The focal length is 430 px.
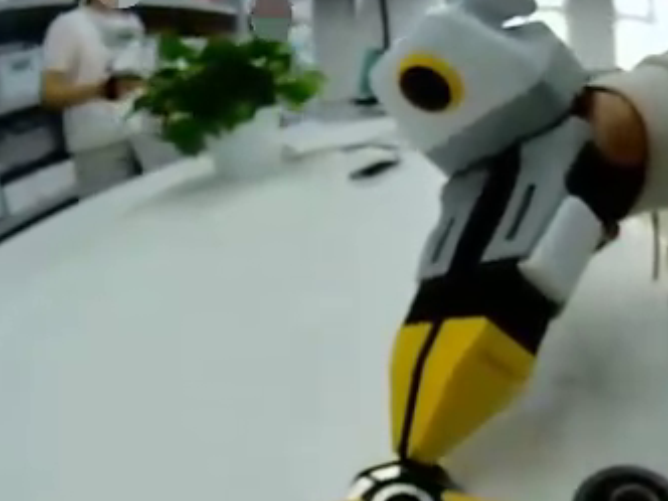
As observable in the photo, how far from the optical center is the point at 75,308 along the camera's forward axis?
1.147 ft

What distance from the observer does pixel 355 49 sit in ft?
15.898

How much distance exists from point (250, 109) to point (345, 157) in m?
0.226

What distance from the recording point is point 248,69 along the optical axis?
697mm

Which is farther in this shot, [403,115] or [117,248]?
[117,248]

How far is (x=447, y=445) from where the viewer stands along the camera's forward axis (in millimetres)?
118

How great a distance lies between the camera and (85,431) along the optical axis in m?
0.189

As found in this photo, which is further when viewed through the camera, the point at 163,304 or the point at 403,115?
the point at 163,304

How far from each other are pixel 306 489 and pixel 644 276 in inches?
10.94

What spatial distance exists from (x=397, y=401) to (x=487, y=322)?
4.3cm

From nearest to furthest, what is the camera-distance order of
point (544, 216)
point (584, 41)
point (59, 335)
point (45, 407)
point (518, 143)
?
point (544, 216) → point (518, 143) → point (45, 407) → point (59, 335) → point (584, 41)

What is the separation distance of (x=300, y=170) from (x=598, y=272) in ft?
1.974

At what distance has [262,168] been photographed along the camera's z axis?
81.0cm

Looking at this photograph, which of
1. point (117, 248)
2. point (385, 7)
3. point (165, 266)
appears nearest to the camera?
point (165, 266)

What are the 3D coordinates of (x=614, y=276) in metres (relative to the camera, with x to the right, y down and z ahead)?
(0.202, 0.014, 0.263)

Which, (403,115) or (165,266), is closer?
(403,115)

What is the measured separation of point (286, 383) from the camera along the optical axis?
210 millimetres

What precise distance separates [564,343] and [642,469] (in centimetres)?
10.8

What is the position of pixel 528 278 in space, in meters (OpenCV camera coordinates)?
(0.059, 0.008, 0.122)

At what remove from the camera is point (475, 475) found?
13.7 centimetres

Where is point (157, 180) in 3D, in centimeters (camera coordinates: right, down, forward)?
(-47.4, -19.7, 107.6)

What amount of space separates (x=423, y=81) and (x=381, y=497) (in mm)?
152

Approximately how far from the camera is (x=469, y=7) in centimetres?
14.4
